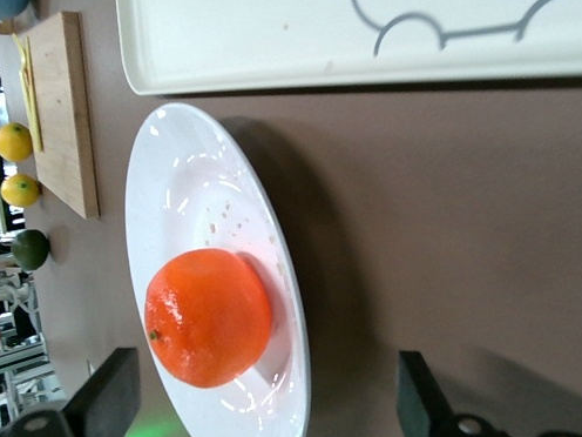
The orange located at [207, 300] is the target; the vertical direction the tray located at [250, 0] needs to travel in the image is down.
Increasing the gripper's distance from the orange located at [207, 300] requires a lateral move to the right.
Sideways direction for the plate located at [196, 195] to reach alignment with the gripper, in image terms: right.
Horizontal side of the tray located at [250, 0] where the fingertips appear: right
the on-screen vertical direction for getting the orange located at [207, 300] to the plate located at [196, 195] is up
